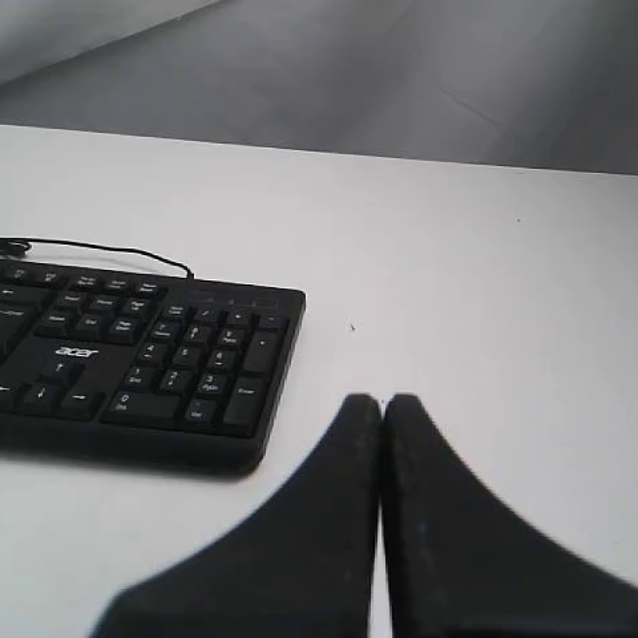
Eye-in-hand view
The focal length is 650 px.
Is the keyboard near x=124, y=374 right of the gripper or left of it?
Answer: left
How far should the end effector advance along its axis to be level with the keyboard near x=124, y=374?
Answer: about 21 centimeters
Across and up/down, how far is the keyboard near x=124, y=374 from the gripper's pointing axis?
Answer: 13 centimeters to the left; 9 centimeters down
